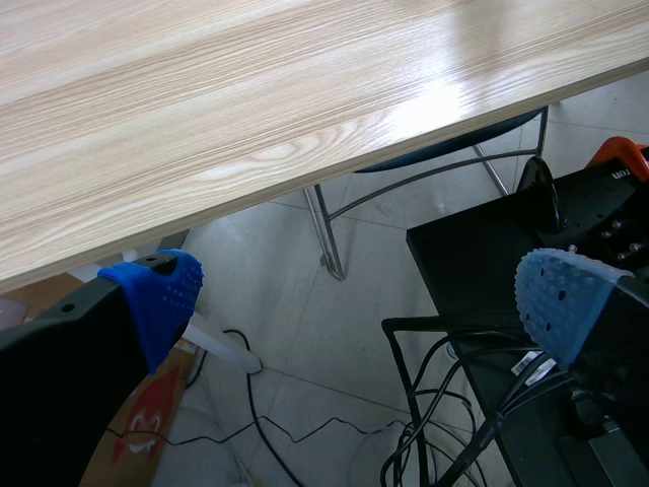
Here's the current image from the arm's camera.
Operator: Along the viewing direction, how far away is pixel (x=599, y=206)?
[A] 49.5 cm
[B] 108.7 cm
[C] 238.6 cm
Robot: [A] 49.5 cm
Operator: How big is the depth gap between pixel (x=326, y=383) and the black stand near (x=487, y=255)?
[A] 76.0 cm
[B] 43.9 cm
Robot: [B] 43.9 cm
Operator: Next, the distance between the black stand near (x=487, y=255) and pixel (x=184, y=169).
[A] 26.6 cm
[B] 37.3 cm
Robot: [B] 37.3 cm
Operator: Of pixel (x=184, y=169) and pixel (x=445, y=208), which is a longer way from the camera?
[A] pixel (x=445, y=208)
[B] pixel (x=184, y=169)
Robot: [A] pixel (x=445, y=208)
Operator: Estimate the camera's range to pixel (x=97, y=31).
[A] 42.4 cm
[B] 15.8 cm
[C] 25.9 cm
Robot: [A] 42.4 cm
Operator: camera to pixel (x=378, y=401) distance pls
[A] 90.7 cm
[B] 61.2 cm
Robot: [A] 90.7 cm
